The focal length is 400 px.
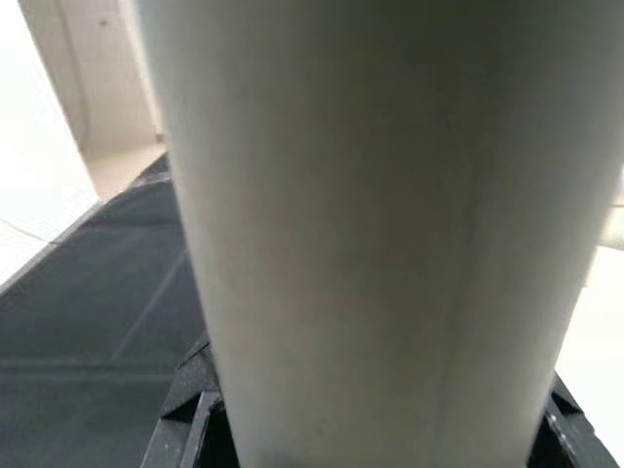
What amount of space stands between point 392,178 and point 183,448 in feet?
0.164

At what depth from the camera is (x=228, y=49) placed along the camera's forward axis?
0.039m

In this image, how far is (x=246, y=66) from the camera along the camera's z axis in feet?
0.128

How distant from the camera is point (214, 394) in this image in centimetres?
6.3

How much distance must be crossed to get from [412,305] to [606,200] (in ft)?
0.089

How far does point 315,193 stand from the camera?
0.043m

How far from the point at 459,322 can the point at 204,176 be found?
0.118 ft

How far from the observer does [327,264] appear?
0.046m

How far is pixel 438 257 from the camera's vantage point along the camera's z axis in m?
0.045

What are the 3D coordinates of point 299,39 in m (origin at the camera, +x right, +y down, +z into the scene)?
(-0.001, -0.018, 0.037)

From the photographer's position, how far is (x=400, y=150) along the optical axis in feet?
0.130

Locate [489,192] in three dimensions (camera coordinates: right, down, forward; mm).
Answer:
(19, -4, 42)

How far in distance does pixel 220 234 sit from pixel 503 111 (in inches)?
1.35

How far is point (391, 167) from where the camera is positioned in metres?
0.040

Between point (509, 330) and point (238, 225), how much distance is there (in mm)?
37

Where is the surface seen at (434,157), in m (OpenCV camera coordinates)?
(0.012, -0.007, 0.040)

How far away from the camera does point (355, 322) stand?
0.049 m

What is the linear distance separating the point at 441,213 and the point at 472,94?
0.012 m
